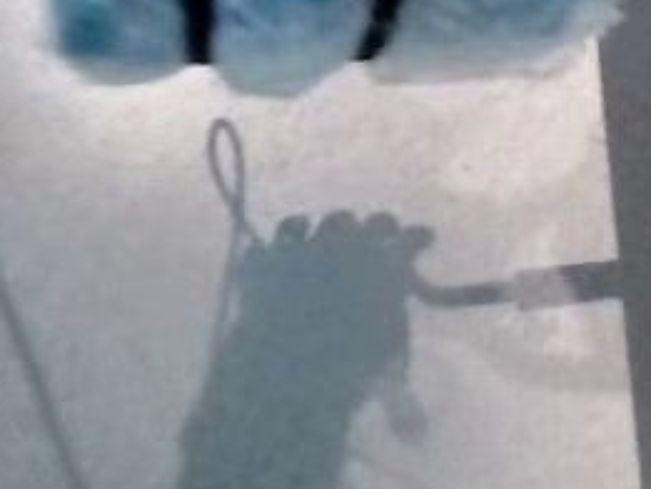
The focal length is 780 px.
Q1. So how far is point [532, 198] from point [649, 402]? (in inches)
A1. about 5.9 in

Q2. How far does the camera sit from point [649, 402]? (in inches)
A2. about 18.3 in

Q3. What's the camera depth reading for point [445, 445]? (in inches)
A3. about 17.6 in

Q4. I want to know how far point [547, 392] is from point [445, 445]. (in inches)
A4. about 2.7 in

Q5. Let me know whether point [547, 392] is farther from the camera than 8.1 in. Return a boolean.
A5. true

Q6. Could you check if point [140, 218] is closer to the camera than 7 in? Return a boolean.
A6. false

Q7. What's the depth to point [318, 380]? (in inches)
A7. about 17.1 in

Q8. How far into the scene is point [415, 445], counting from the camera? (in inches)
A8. about 17.5 in

